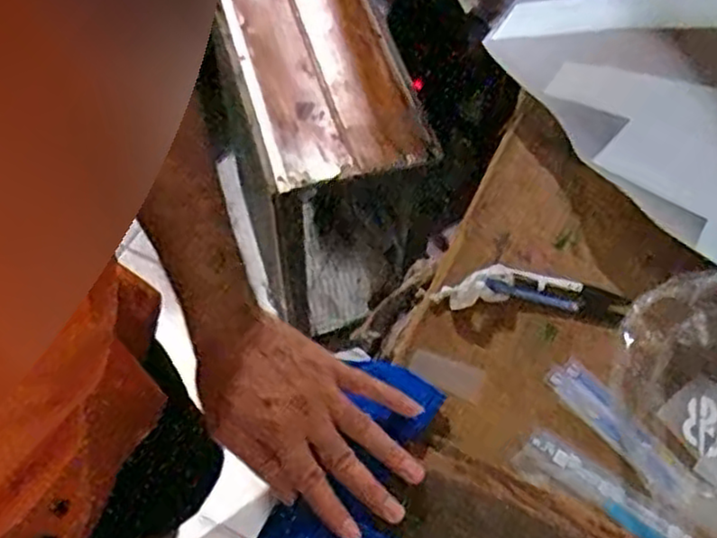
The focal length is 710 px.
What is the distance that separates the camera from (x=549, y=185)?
0.65 metres

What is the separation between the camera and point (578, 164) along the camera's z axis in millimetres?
626

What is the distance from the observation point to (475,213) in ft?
2.14

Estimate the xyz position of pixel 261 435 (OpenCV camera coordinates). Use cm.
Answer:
(-6.5, 11.1, 47.6)

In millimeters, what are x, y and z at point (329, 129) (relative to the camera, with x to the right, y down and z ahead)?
(-39, -189, 970)

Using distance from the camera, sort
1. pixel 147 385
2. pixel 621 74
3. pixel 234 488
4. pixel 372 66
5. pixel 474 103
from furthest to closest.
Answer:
1. pixel 474 103
2. pixel 234 488
3. pixel 372 66
4. pixel 621 74
5. pixel 147 385

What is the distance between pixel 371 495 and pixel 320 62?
725mm

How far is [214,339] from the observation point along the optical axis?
1.587 feet

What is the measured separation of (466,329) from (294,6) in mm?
697

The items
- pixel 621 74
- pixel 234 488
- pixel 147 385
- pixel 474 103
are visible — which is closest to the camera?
pixel 147 385

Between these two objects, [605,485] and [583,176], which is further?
[583,176]

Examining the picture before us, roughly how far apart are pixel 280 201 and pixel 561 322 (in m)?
0.46

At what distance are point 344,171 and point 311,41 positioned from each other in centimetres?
26.3

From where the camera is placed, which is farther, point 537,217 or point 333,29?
point 333,29

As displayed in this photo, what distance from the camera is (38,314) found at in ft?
1.47

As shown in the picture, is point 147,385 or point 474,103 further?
point 474,103

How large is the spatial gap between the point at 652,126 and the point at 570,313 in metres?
0.21

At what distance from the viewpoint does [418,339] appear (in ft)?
1.92

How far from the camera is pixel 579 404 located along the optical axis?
559mm

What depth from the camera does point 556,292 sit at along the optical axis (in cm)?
59.7

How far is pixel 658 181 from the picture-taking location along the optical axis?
2.253 feet

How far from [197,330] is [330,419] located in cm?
11.0

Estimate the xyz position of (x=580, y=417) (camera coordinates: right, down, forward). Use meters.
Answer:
(0.173, 0.116, 0.556)
